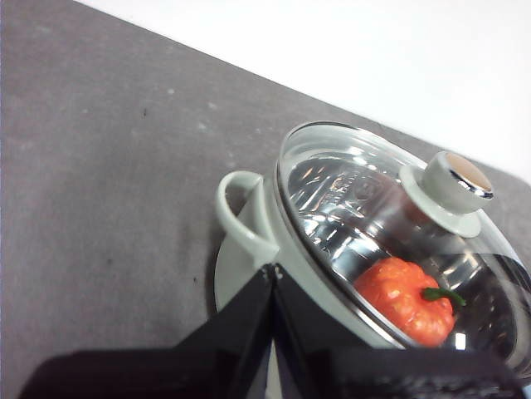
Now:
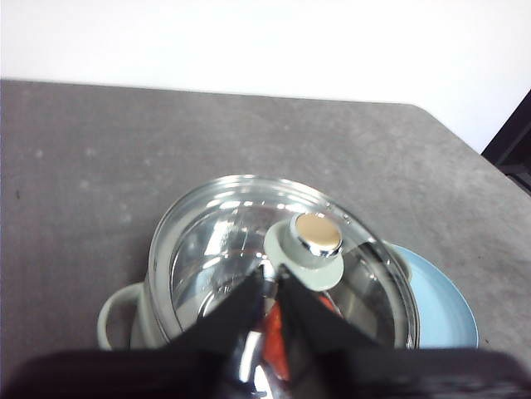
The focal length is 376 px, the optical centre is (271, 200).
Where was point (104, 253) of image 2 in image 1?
[205, 182]
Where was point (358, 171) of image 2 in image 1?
hidden
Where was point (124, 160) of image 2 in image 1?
[238, 122]
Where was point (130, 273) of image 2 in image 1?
hidden
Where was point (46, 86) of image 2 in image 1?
[188, 49]
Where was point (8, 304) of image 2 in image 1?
[115, 186]
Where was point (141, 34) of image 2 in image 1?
[283, 28]
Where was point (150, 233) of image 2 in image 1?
hidden
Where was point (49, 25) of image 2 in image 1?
out of view
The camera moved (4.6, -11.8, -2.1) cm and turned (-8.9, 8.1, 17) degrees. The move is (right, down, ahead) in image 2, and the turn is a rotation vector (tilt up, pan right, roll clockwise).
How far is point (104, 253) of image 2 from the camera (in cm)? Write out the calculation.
Same point in image 1: (205, 182)
Lens distortion: small
With the camera's turn undone = (205, 182) rotated by (8.9, -8.1, -17) degrees = (136, 151)
Disparity in y = 151 - 253 = -102 px
Pixels from centre = 151 - 200 = -49 px
Depth = (focal length * move down - pixels from centre * move ahead) / disparity = (376 * (-11.8) - (-49) * (-2.1)) / (-102) = (-4436.8 - 102.9) / (-102) = -4539.7 / (-102) = 44.5 cm
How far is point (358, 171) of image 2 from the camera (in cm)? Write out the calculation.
Same point in image 1: hidden, so can't triangulate
Depth by eye: about 76.1 cm
